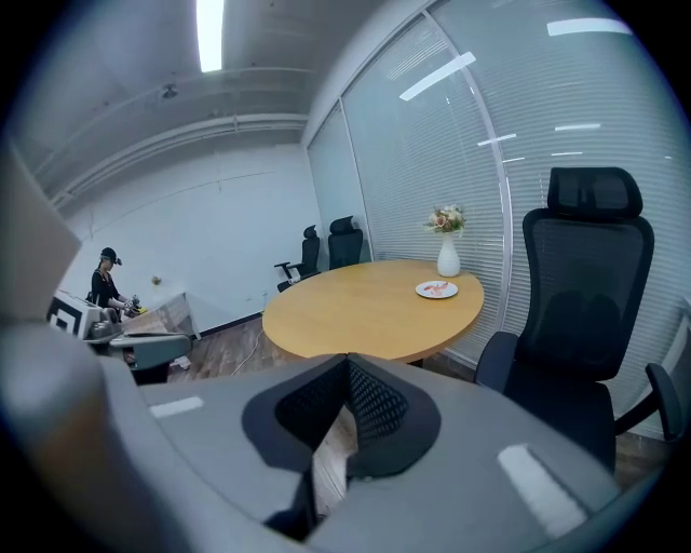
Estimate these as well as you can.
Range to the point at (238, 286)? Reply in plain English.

From the lens, the point at (238, 286) is about 2.17 meters away.

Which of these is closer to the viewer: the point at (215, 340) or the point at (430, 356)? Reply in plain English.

In the depth comparison of the point at (215, 340) and the point at (430, 356), the closer one is the point at (430, 356).

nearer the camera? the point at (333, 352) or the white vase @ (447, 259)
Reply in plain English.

When the point at (333, 352) and the white vase @ (447, 259) are compared by distance to the camera, the closer is the point at (333, 352).

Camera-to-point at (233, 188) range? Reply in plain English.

From where the picture was taken, the point at (233, 188) is about 1.93 meters away.

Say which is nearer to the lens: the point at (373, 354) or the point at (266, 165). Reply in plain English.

Of the point at (373, 354) and the point at (266, 165), the lower depth value goes to the point at (373, 354).

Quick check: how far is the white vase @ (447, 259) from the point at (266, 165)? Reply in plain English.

As the crow flies, the white vase @ (447, 259) to the point at (266, 165) is 2.72 meters.

